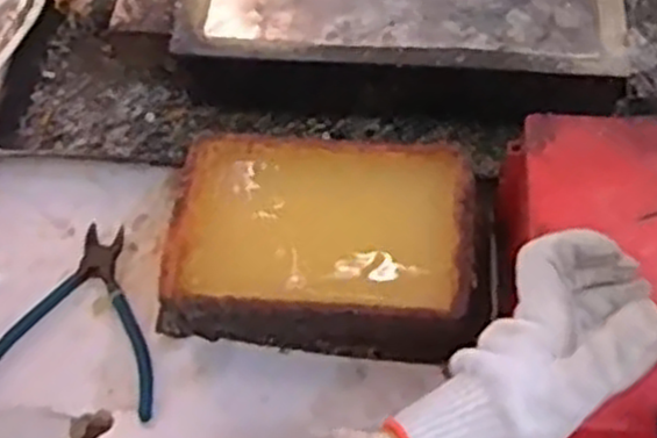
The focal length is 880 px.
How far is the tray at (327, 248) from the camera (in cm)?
61.5
